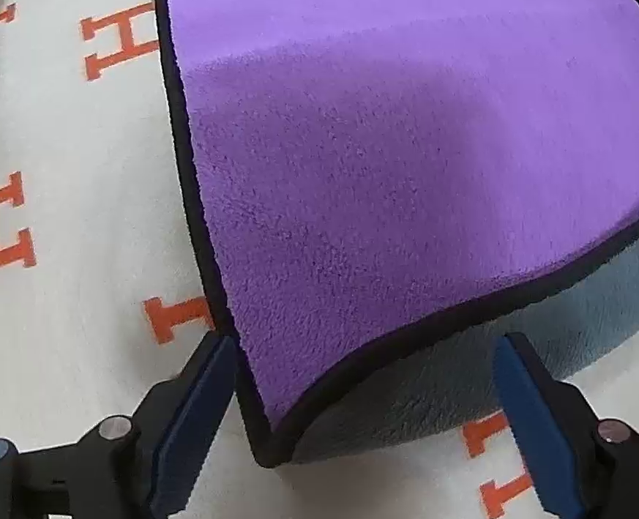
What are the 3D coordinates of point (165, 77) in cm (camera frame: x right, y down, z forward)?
(-6.7, -7.6, 17.3)

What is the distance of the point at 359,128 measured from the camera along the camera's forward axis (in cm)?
17.0

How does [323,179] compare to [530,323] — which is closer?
[530,323]

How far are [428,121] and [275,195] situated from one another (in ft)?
0.23

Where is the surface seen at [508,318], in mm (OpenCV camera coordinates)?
(62, 20, 139)

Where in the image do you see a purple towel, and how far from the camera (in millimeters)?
(405,79), 177 millimeters

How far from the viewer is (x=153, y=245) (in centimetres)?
16.0

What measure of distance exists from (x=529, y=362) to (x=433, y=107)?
11.9 cm

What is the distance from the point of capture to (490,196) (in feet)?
0.55

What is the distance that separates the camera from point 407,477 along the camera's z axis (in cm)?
14.5

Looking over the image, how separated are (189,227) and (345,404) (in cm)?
8.5

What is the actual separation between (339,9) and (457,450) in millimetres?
192

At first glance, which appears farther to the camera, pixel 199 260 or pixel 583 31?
pixel 583 31

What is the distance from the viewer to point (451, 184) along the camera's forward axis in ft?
0.55

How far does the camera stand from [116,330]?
0.498 feet

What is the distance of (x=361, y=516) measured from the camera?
5.54 inches

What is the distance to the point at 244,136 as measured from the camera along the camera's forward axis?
16.7cm

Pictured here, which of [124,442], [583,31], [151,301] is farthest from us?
[583,31]
